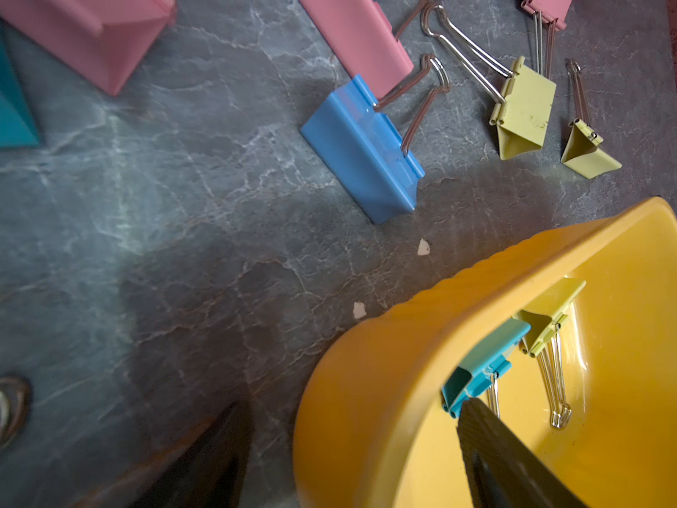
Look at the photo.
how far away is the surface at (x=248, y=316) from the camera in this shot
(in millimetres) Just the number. 104
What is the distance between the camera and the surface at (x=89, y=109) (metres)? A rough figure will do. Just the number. 0.09
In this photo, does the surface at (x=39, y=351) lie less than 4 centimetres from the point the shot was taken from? No.
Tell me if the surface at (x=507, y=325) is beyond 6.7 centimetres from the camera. Yes.
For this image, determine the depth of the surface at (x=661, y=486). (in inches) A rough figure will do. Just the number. 6
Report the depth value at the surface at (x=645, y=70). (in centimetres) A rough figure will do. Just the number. 35
